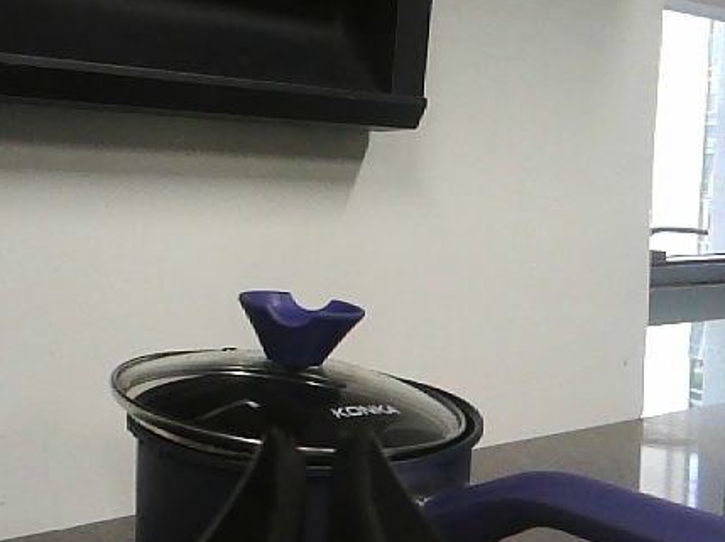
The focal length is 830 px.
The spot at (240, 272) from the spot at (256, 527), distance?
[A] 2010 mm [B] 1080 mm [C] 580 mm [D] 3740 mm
C
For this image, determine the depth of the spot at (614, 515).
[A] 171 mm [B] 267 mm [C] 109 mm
B
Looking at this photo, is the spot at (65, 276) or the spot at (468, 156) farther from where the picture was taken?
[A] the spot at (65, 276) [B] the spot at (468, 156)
B
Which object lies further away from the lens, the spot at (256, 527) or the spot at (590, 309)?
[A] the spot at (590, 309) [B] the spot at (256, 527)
A
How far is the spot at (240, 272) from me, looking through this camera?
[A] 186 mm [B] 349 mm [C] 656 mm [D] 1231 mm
C
